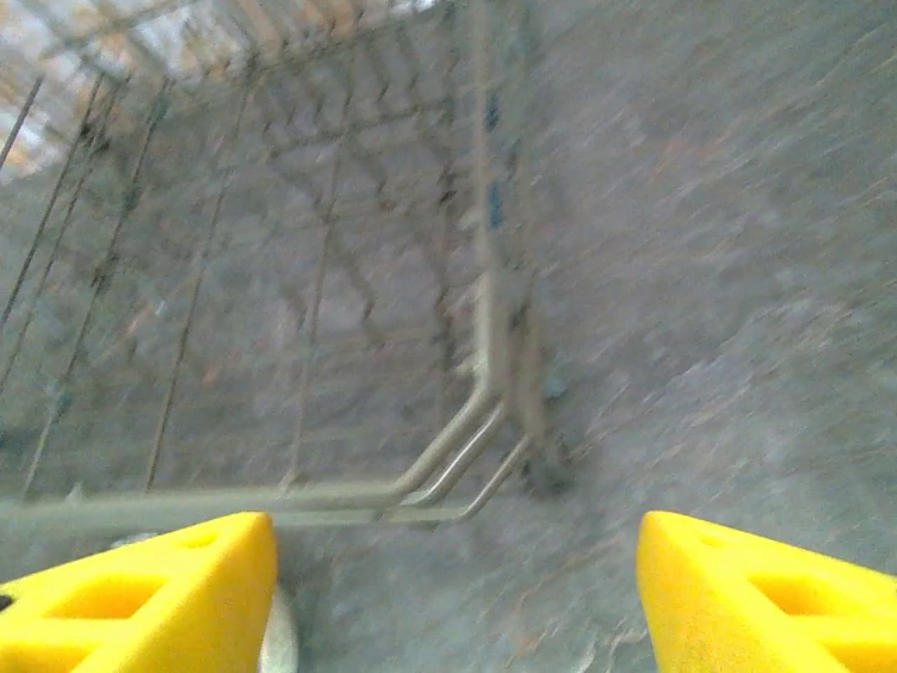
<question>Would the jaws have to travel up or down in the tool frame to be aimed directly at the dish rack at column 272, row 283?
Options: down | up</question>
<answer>down</answer>
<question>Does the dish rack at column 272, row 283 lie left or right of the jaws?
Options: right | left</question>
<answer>left</answer>
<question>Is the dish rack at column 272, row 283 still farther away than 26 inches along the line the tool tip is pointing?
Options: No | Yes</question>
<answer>No</answer>
